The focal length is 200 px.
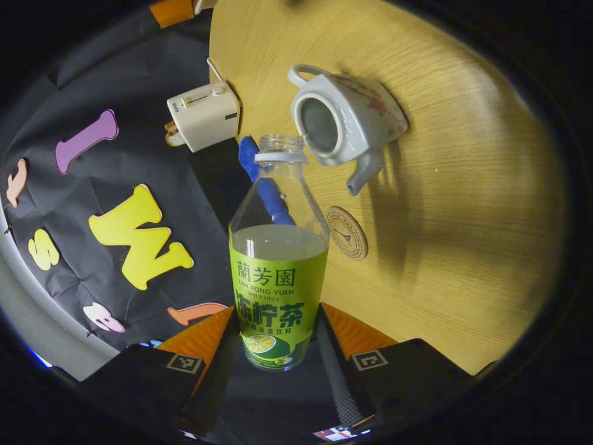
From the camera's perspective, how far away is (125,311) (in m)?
0.477

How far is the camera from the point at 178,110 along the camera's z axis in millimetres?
279

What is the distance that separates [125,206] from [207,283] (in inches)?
15.59

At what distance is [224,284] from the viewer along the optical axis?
23.32 inches

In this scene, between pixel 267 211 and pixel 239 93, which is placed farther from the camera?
pixel 239 93

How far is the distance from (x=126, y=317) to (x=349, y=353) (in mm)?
879

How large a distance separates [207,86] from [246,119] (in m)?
0.138

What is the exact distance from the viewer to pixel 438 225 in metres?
0.151

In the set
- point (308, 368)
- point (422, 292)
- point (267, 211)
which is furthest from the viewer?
point (308, 368)

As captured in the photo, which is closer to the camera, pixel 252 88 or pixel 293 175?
pixel 293 175

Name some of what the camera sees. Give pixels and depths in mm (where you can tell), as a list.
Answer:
- water bottle [279,272]
- teapot [345,117]
- round coaster [347,233]: 311 mm

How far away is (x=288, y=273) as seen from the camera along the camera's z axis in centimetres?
9.3

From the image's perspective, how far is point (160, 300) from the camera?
0.537 m

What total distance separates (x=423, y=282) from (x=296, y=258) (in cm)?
19.9

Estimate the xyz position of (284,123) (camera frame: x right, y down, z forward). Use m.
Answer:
(-0.015, -0.186, 0.289)

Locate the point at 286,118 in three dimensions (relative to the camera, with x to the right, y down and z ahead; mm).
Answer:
(-10, -186, 274)

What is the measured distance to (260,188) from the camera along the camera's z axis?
0.104 m

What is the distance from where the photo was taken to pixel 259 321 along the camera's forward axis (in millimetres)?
101
